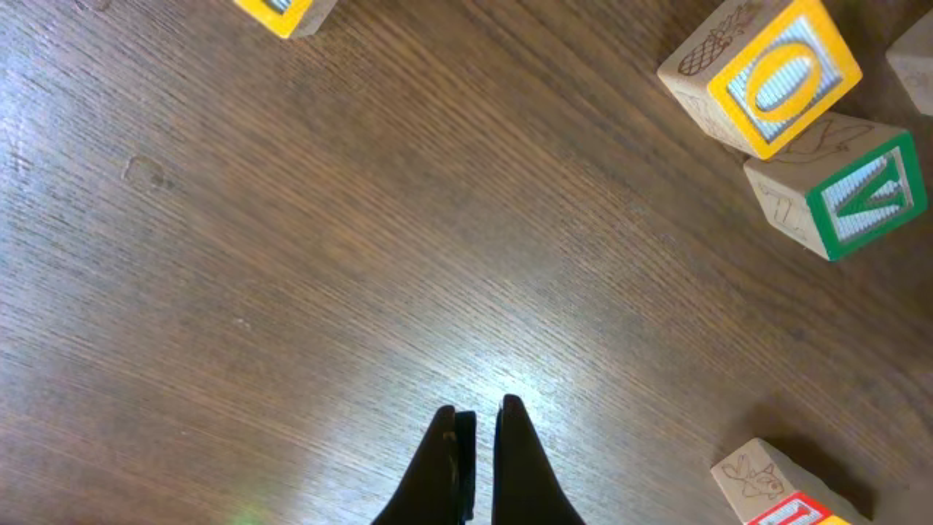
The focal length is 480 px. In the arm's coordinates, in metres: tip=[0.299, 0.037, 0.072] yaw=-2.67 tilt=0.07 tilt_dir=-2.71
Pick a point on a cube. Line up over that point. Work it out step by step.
Cube: at (760, 72)
Spot straight below the gripper: (449, 253)
Error right in the picture ≈ 0.078 m
Error up in the picture ≈ 0.065 m
Picture right, in the arm's axes = (cos(yaw), sin(yaw)) = (cos(-2.67), sin(-2.67)) = (-0.891, -0.454)
Picture up, in the arm's axes = (-sin(yaw), cos(yaw)) = (0.454, -0.891)
Move = error right × picture right + error up × picture up = 0.078 × (-0.891, -0.454) + 0.065 × (0.454, -0.891) = (-0.040, -0.093) m
Target = tip + move = (0.299, 0.037) + (-0.040, -0.093) = (0.259, -0.056) m
Length of the move = √((-0.040)² + (-0.093)²) = 0.101 m
Lined up to begin with (within 0.02 m)? 0.101 ≥ 0.02, so no
